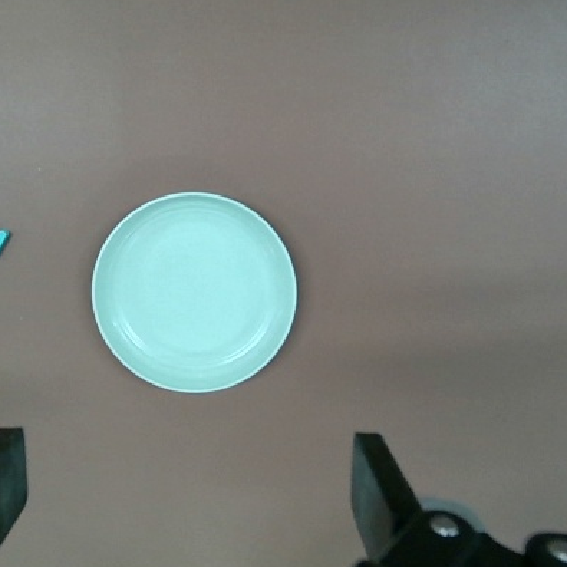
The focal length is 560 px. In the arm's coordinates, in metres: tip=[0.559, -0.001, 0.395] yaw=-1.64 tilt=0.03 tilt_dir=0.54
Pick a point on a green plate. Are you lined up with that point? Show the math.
Green plate: at (194, 293)
Going straight down, the gripper lands at: (222, 265)
Error right in the picture ≈ -0.028 m
Error up in the picture ≈ -0.029 m
Picture right, in the arm's axes = (cos(yaw), sin(yaw)) = (cos(-1.64), sin(-1.64)) = (-0.069, -0.998)
Picture up, in the arm's axes = (-sin(yaw), cos(yaw)) = (0.998, -0.069)
Move = error right × picture right + error up × picture up = -0.028 × (-0.069, -0.998) + (-0.029) × (0.998, -0.069) = (-0.027, 0.030) m
Target = tip + move = (0.559, -0.001) + (-0.027, 0.030) = (0.532, 0.029) m
Length of the move = √((-0.027)² + 0.030²) = 0.040 m
Lined up (within 0.02 m)? 0.040 ≥ 0.02, so no
